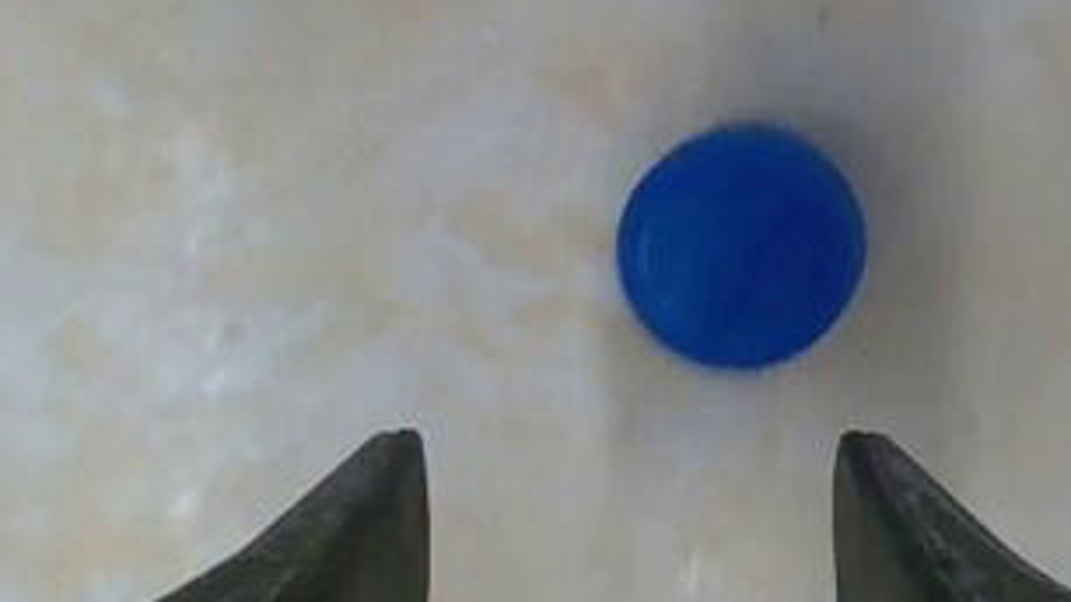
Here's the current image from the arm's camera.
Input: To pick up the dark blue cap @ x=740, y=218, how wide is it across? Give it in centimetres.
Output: 3.1 centimetres
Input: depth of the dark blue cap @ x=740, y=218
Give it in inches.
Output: 7.2 inches
